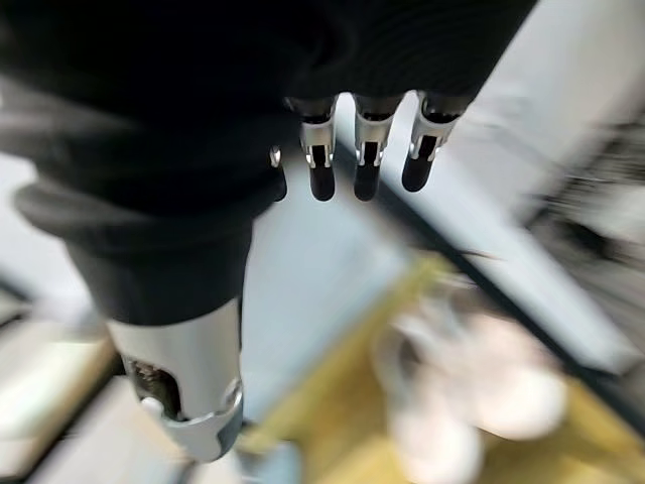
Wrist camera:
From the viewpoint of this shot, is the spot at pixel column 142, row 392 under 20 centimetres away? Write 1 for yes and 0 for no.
1

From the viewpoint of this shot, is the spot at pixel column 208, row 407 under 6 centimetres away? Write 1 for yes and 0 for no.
0

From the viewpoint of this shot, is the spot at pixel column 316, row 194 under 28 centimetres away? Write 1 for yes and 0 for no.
1

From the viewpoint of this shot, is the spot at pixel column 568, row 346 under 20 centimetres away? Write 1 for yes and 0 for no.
0

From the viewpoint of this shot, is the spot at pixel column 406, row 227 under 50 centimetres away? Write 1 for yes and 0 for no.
1

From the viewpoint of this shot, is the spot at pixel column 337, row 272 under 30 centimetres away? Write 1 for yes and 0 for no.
0

